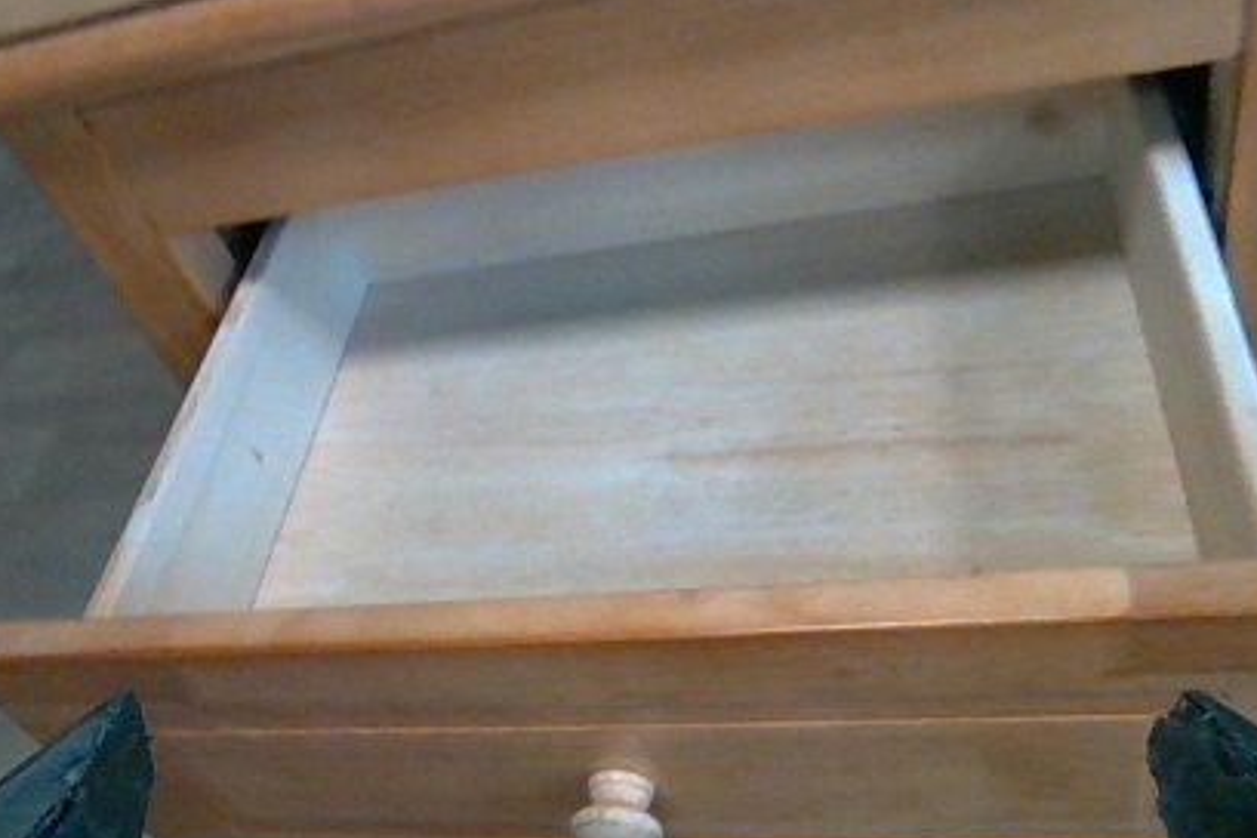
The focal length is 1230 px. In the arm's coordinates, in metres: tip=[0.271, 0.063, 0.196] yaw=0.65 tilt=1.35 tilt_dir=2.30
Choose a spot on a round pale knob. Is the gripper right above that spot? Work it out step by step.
Round pale knob: at (620, 830)
Going straight down, the gripper lands: below the image
Offset right in the image ≈ -0.052 m
Offset up in the image ≈ 0.105 m
Image right, in the arm's axes = (cos(yaw), sin(yaw)) = (cos(0.65), sin(0.65)) = (0.796, 0.605)
Image up, in the arm's axes = (-sin(yaw), cos(yaw)) = (-0.605, 0.796)
Move = offset right · image right + offset up · image up = -0.052 · (0.796, 0.605) + 0.105 · (-0.605, 0.796) = (-0.105, 0.052) m
Goal = tip + move = (0.271, 0.063) + (-0.105, 0.052) = (0.166, 0.115) m
Distance to move = √((-0.105)² + 0.052²) = 0.117 m
Lined up (within 0.02 m)? 0.117 ≥ 0.02, so no
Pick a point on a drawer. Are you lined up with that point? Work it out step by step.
Drawer: at (817, 479)
Going straight down, the gripper lands: below the image
Offset right in the image ≈ 0.017 m
Offset up in the image ≈ 0.248 m
Image right, in the arm's axes = (cos(yaw), sin(yaw)) = (cos(0.65), sin(0.65)) = (0.796, 0.605)
Image up, in the arm's axes = (-sin(yaw), cos(yaw)) = (-0.605, 0.796)
Move = offset right · image right + offset up · image up = 0.017 · (0.796, 0.605) + 0.248 · (-0.605, 0.796) = (-0.137, 0.208) m
Goal = tip + move = (0.271, 0.063) + (-0.137, 0.208) = (0.134, 0.271) m
Distance to move = √((-0.137)² + 0.208²) = 0.249 m
Lined up (within 0.02 m)? 0.249 ≥ 0.02, so no
